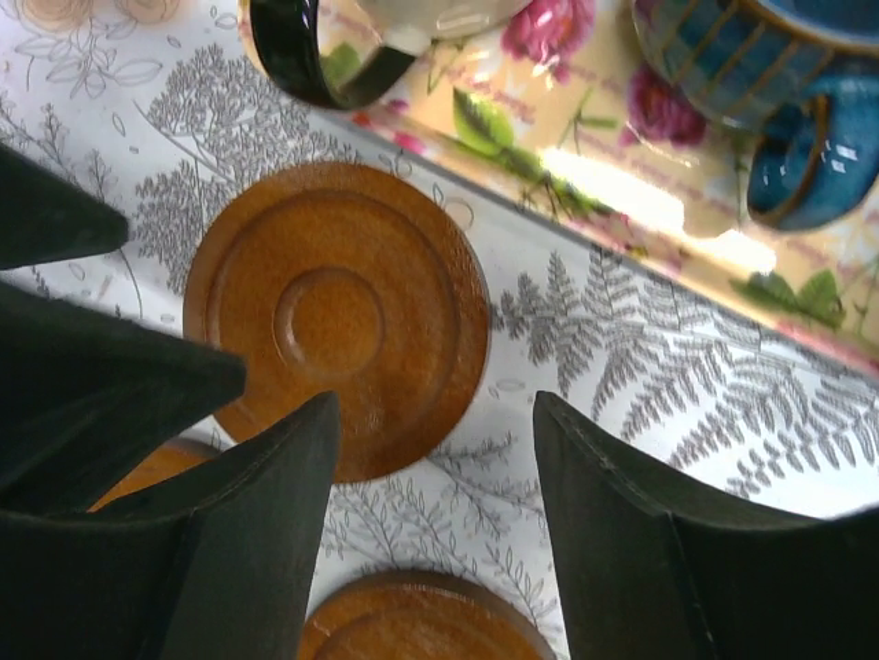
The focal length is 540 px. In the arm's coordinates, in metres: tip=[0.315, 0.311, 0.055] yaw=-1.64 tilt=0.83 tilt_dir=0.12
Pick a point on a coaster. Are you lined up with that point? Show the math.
Coaster: pixel (331, 275)
Going straight down, the gripper lands at: (452, 389)
Gap right in the picture ≈ -0.043 m
Gap up in the picture ≈ 0.037 m
Picture right, in the arm's axes = (cos(yaw), sin(yaw)) = (cos(-1.64), sin(-1.64)) = (-0.069, -0.998)
Picture up, in the arm's axes = (-sin(yaw), cos(yaw)) = (0.998, -0.069)
Move = gap right × picture right + gap up × picture up = -0.043 × (-0.069, -0.998) + 0.037 × (0.998, -0.069) = (0.040, 0.040) m
Target = tip + move = (0.315, 0.311) + (0.040, 0.040) = (0.355, 0.351) m
Distance to move = √(0.040² + 0.040²) = 0.057 m
Lined up (within 0.02 m)? 0.057 ≥ 0.02, so no
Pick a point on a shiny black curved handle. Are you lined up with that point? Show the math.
Shiny black curved handle: pixel (284, 24)
Going straight down, the gripper lands at: (452, 389)
Gap right in the picture ≈ -0.022 m
Gap up in the picture ≈ 0.084 m
Picture right, in the arm's axes = (cos(yaw), sin(yaw)) = (cos(-1.64), sin(-1.64)) = (-0.069, -0.998)
Picture up, in the arm's axes = (-sin(yaw), cos(yaw)) = (0.998, -0.069)
Move = gap right × picture right + gap up × picture up = -0.022 × (-0.069, -0.998) + 0.084 × (0.998, -0.069) = (0.085, 0.016) m
Target = tip + move = (0.315, 0.311) + (0.085, 0.016) = (0.400, 0.327) m
Distance to move = √(0.085² + 0.016²) = 0.086 m
Lined up (within 0.02 m)? 0.086 ≥ 0.02, so no
